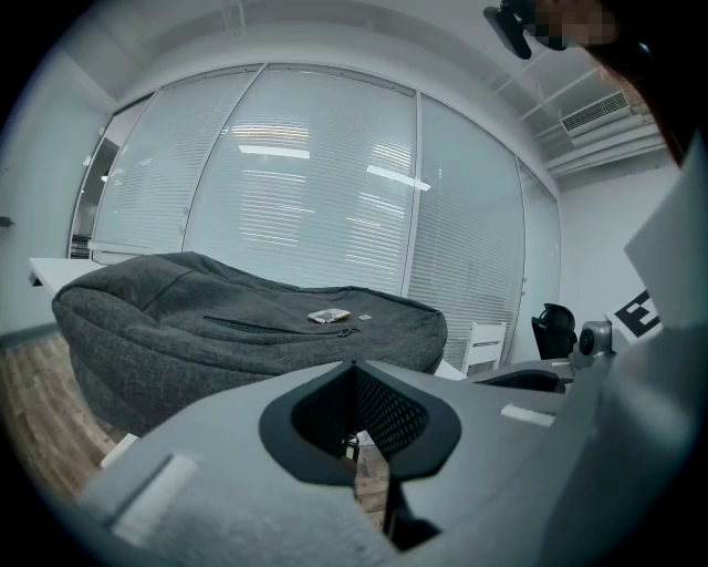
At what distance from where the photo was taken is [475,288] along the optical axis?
91.2 centimetres

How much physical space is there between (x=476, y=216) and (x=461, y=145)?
54.5 centimetres

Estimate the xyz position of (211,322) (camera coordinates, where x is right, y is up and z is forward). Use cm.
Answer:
(-12.2, -3.6, 11.5)

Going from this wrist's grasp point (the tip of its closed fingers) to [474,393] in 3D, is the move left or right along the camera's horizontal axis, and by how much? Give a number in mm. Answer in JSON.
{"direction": "right", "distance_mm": 42}

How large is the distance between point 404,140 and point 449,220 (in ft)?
1.80

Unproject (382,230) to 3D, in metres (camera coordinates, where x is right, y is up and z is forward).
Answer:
(0.137, 0.241, 0.786)

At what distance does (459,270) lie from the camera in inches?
34.61

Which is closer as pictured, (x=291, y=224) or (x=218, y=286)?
(x=218, y=286)

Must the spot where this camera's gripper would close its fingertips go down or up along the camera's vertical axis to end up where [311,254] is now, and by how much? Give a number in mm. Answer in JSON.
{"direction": "up", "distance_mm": 171}

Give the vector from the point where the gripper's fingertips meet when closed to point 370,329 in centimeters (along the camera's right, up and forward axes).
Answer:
(1.4, -1.5, 11.5)

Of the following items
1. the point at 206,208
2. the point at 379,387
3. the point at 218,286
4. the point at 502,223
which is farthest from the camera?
the point at 502,223

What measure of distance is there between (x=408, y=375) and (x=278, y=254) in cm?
74.4

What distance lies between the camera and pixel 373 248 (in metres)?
0.78

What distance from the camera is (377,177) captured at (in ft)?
2.52

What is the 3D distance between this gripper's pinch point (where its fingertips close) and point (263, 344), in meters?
0.08

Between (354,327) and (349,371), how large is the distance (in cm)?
12.9

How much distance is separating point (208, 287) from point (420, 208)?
0.93 metres

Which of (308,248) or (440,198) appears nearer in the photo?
(308,248)

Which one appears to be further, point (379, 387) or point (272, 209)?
point (272, 209)

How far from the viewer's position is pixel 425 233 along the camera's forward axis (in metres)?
0.82

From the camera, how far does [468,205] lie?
87.9 cm

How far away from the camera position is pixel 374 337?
18.2 cm

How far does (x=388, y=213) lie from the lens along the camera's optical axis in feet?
2.59

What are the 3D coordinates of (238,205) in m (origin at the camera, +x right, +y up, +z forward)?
(-0.543, 0.352, 0.653)

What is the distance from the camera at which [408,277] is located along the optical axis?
79.7cm

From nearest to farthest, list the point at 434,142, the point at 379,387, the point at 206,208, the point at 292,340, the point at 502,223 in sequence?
the point at 379,387
the point at 292,340
the point at 206,208
the point at 434,142
the point at 502,223

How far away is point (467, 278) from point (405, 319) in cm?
87.0
